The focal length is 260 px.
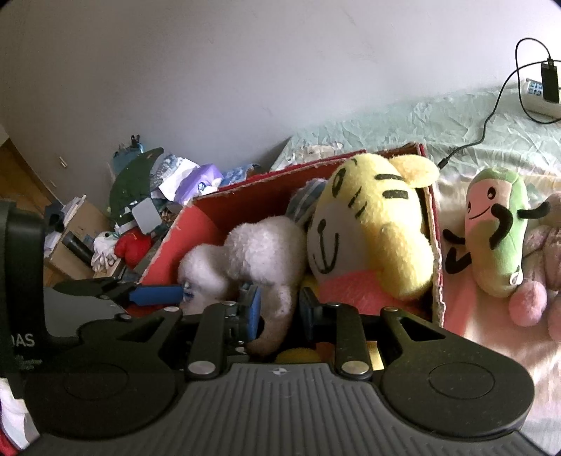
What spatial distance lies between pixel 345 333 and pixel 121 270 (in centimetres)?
76.8

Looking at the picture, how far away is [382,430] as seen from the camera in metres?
0.036

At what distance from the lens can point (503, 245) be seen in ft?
0.513

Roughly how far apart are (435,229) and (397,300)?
1.83 inches

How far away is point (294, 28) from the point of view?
1.447 ft

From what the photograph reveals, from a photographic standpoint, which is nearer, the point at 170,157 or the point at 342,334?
the point at 342,334

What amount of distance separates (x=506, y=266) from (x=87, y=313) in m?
0.302

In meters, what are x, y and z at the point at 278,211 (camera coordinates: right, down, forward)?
(-0.006, -0.021, 0.303)

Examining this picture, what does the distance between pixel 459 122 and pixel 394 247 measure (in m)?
0.417

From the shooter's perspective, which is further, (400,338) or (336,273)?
(336,273)

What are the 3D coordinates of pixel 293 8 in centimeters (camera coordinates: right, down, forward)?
(2.2, -46.8, 40.3)

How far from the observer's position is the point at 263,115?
645mm

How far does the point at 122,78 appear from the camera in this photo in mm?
627

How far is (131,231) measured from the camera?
64.5 centimetres

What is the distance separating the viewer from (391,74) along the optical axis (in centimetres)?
46.0

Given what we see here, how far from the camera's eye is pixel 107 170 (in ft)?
3.360

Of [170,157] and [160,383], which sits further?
[170,157]

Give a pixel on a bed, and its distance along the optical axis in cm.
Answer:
(403, 126), 44.3 cm
